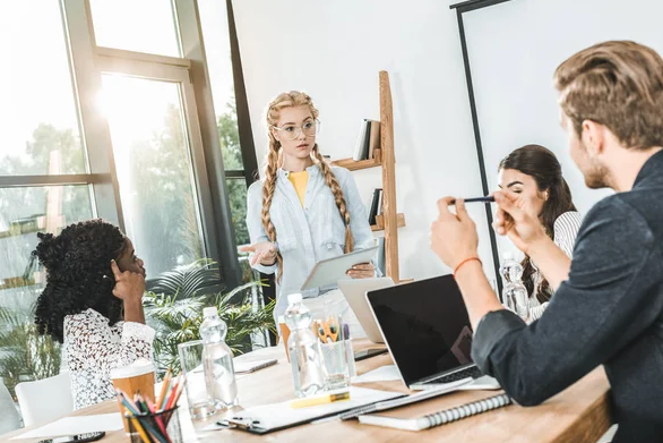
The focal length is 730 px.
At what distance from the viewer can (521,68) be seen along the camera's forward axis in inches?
159

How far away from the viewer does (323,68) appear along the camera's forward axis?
4712 millimetres

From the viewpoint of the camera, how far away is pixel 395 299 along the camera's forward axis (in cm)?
168

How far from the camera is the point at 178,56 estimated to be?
4835mm

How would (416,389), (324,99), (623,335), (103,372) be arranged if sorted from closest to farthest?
(623,335) < (416,389) < (103,372) < (324,99)

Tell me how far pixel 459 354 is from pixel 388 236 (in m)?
2.52

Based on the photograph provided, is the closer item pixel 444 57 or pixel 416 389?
pixel 416 389

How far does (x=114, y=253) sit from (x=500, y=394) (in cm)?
150

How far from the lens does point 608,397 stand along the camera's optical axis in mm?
1372

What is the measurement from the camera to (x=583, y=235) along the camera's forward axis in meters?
1.11

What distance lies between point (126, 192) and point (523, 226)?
3.13 meters

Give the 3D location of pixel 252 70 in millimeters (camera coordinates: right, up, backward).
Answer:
(-543, 1040, -5013)

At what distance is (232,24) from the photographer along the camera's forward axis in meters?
5.11

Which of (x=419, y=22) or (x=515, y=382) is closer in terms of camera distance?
(x=515, y=382)

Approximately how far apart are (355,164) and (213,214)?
3.47ft

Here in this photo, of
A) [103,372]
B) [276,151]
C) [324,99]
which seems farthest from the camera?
[324,99]

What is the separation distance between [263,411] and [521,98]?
9.77 feet

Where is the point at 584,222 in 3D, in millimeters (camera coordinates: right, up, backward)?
(392, -2, -1124)

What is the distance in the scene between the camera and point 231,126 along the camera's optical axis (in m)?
4.99

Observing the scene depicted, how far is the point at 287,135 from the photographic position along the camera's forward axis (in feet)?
10.0

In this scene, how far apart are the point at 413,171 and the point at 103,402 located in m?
2.75

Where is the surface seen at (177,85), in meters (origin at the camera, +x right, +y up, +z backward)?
(-1.02, 0.90, -4.79)
